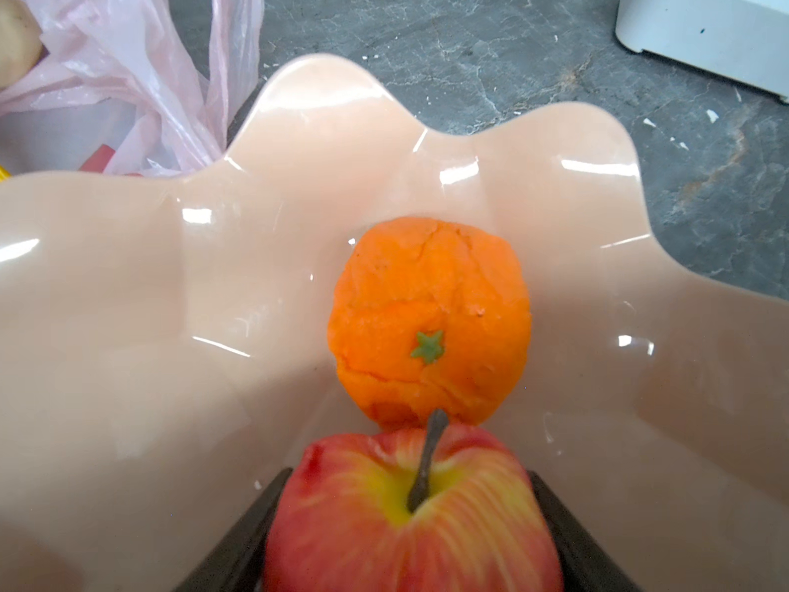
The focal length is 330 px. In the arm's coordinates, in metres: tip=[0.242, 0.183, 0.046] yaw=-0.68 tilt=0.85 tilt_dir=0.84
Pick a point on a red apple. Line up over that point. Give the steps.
Red apple: pixel (408, 528)
Going straight down, the gripper lands at: (407, 485)
Gap right in the image ≈ -0.001 m
Gap up in the image ≈ -0.003 m
Image right, in the arm's axes = (cos(yaw), sin(yaw)) = (cos(-0.68), sin(-0.68)) = (0.778, -0.629)
Image up, in the arm's axes = (-sin(yaw), cos(yaw)) = (0.629, 0.778)
Move = gap right × image right + gap up × image up = -0.001 × (0.778, -0.629) + (-0.003) × (0.629, 0.778) = (-0.003, -0.002) m
New position = tip + move = (0.242, 0.183) + (-0.003, -0.002) = (0.239, 0.181) m
Distance to move = √((-0.003)² + (-0.002)²) = 0.004 m
Lined up to begin with (within 0.02 m)? 0.004 < 0.02, so yes
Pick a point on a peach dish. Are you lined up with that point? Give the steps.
Peach dish: pixel (109, 305)
Going straight down, the gripper lands at: (407, 485)
Gap right in the image ≈ -0.092 m
Gap up in the image ≈ 0.049 m
Image right, in the arm's axes = (cos(yaw), sin(yaw)) = (cos(-0.68), sin(-0.68)) = (0.778, -0.629)
Image up, in the arm's axes = (-sin(yaw), cos(yaw)) = (0.629, 0.778)
Move = gap right × image right + gap up × image up = -0.092 × (0.778, -0.629) + 0.049 × (0.629, 0.778) = (-0.041, 0.096) m
New position = tip + move = (0.242, 0.183) + (-0.041, 0.096) = (0.201, 0.279) m
Distance to move = √((-0.041)² + 0.096²) = 0.104 m
Lined up (within 0.02 m)? 0.104 ≥ 0.02, so no
